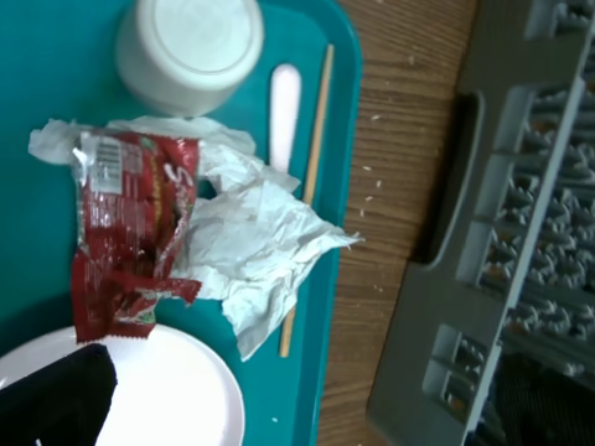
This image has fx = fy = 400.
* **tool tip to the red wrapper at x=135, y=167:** 16.8 cm
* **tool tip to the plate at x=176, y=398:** 23.2 cm
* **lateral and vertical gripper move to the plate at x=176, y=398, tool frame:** left 9.3 cm / down 16.6 cm
